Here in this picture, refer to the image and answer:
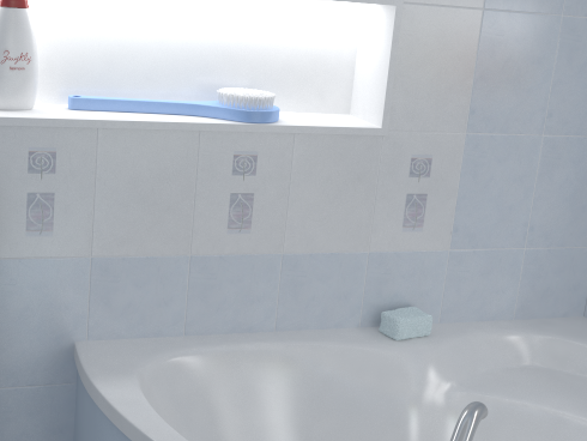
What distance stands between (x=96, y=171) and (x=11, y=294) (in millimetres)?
358

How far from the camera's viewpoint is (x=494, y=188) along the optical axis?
2985mm

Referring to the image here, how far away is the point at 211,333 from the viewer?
2.77m

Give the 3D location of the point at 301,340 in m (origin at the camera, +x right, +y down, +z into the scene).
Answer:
(0.02, 0.32, 2.80)

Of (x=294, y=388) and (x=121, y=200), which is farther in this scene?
(x=294, y=388)

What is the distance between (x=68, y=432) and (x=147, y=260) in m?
0.49

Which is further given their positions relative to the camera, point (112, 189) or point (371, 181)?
point (371, 181)

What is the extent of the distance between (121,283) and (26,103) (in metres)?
0.50

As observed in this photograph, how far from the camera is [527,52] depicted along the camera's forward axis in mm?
2908

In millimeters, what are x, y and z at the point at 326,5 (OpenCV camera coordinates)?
(88, -577, 2855)

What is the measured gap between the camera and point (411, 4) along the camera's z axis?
2739mm

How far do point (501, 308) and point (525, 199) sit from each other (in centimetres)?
33

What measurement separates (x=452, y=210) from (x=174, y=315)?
0.83 meters

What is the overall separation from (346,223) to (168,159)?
53cm

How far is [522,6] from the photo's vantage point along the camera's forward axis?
2.86m

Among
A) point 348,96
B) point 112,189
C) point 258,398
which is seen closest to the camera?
point 112,189

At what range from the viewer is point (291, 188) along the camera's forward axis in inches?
108

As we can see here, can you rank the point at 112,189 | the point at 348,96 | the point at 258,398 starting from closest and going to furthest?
the point at 112,189 < the point at 258,398 < the point at 348,96

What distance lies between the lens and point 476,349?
9.72ft

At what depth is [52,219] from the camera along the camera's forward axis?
2.53 metres

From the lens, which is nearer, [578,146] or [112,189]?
[112,189]

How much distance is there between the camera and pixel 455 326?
3028 mm

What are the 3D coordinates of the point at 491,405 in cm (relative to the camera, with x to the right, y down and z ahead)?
(52, 49, 279)
